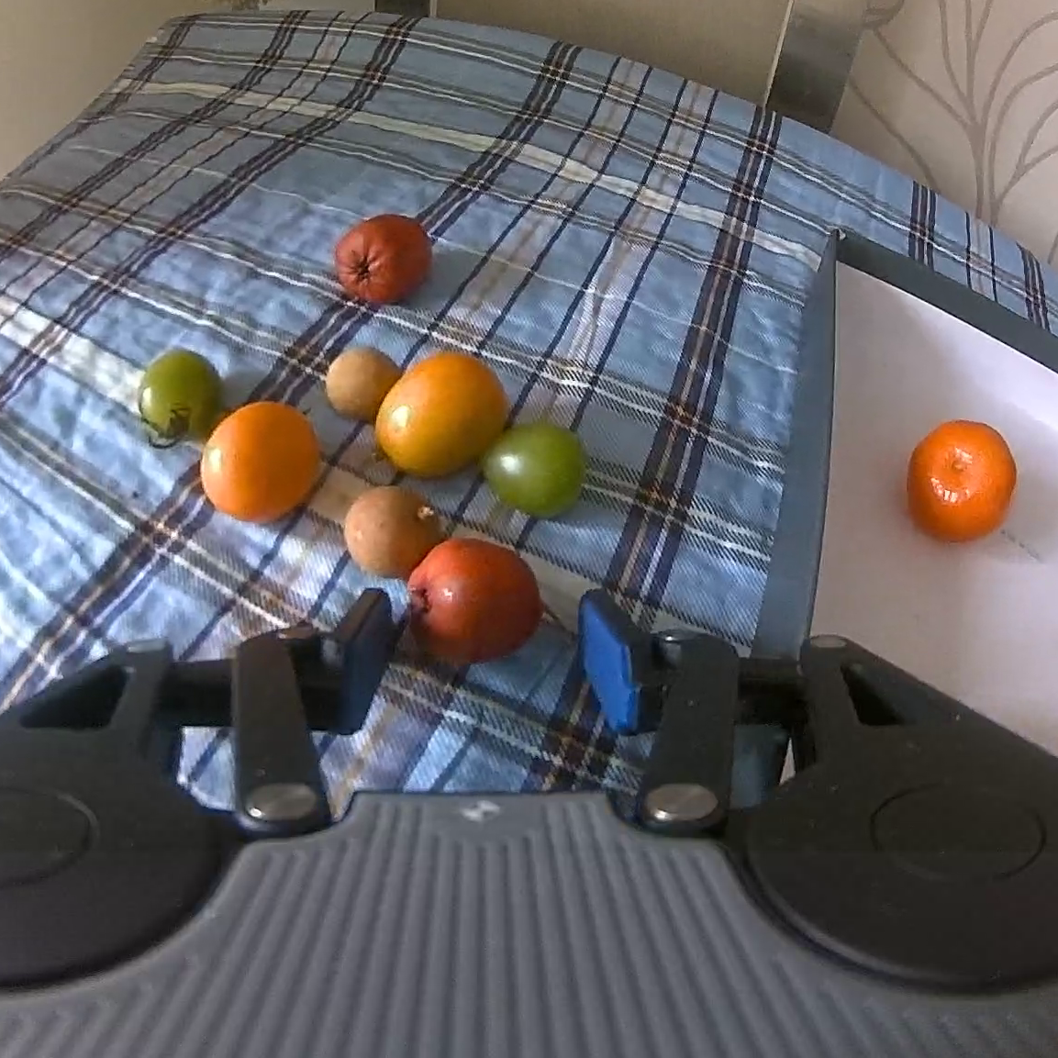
Question: To grasp the red fruit, what opening width is needed?
Answer: 3.0 cm

Question: If I'm looking through this camera, how far away is the red fruit?
Answer: 14.8 cm

